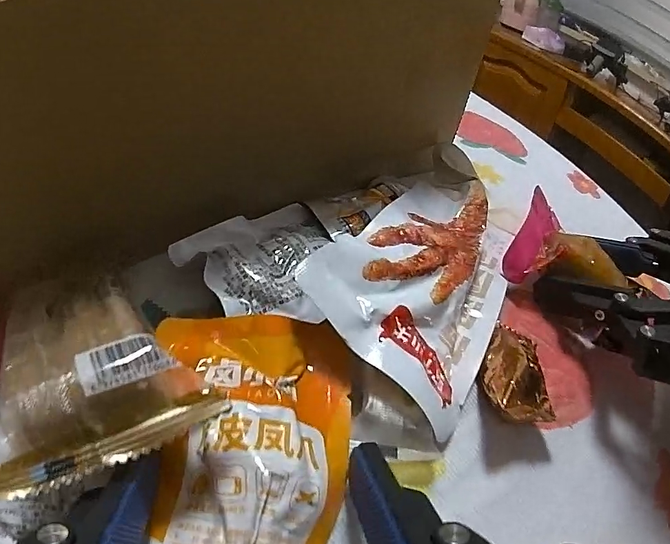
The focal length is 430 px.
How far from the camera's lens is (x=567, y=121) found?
3.413 feet

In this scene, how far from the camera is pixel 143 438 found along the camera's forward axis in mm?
80

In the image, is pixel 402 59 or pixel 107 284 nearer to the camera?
pixel 107 284

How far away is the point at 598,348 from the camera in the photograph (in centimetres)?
18.4

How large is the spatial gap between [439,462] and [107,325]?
0.367 ft

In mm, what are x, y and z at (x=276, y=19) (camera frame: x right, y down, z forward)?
(-15, -86, 123)

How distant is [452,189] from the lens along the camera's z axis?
0.717 ft

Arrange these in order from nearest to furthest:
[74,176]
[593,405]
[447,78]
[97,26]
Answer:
1. [97,26]
2. [74,176]
3. [593,405]
4. [447,78]

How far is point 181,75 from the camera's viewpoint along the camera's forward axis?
11.8 centimetres

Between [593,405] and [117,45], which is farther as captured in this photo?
[593,405]

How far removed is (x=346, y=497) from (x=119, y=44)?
0.490 feet

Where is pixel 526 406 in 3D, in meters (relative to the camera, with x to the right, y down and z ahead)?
(0.069, 0.044, 0.133)

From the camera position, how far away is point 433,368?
138 mm

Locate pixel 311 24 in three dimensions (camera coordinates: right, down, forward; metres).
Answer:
(-0.004, -0.089, 0.133)

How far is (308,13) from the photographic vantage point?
12.9 cm

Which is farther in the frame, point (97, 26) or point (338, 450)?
point (338, 450)

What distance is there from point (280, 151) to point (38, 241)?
0.330ft

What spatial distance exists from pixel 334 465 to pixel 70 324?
0.281ft

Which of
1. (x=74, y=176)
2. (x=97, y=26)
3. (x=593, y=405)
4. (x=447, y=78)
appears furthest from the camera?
(x=447, y=78)

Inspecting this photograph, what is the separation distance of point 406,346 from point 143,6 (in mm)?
131

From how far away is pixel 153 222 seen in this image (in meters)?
0.153

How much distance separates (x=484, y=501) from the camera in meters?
0.122

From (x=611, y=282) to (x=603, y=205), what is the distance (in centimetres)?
16.0
